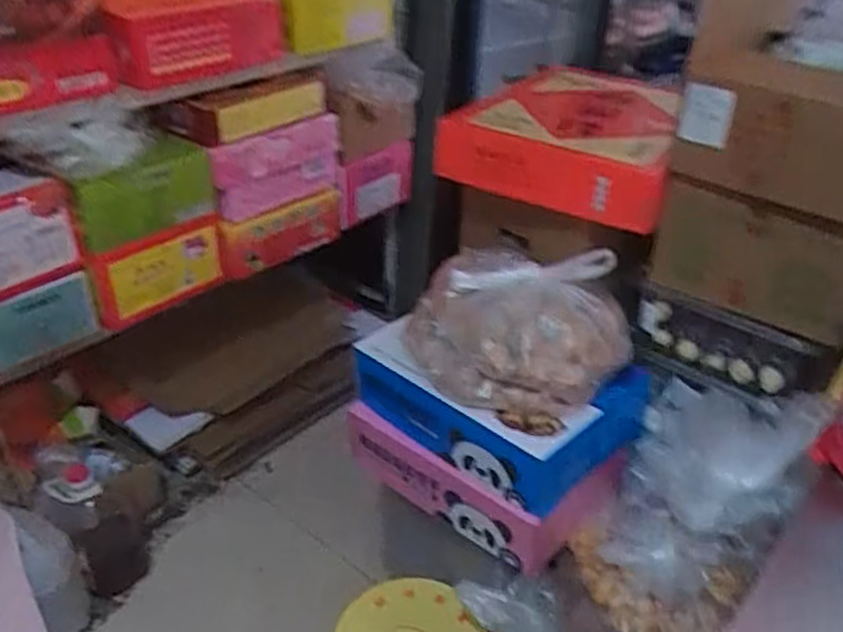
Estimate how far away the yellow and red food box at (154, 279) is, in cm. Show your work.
Edges: (95, 295), (221, 253)
Physical size ≈ 25.2 cm
Apparent size = √((221 - 95)² + (295 - 253)²) = 133 px
Focal length ≈ 760 px
Distance = focal length · physical size / apparent size = 760 · 25.2 / 133 = 144.0 cm
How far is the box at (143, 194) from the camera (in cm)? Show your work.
Edges: (76, 216), (210, 164)
Physical size ≈ 25.6 cm
Apparent size = √((210 - 76)² + (216 - 164)²) = 144 px
Distance = focal length · physical size / apparent size = 760 · 25.6 / 144 = 135.1 cm
